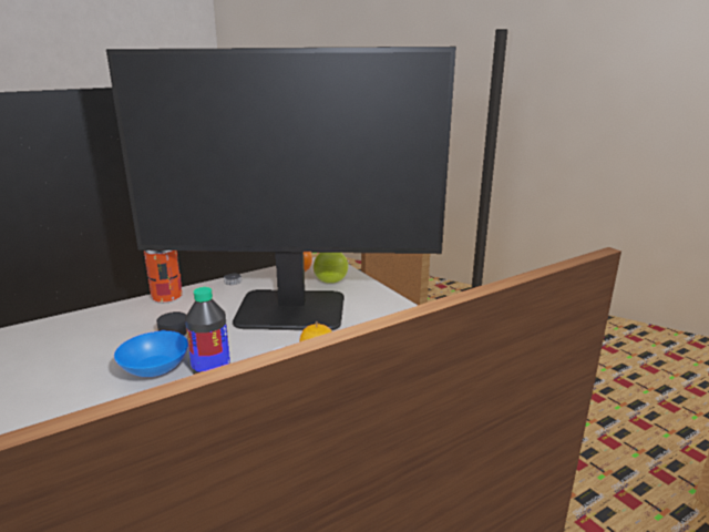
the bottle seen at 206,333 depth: 34.1 in.
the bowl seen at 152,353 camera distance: 37.8 in.
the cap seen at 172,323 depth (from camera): 40.2 in.
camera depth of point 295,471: 21.5 in.
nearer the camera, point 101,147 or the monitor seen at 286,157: The monitor seen at 286,157.
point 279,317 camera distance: 42.7 in.
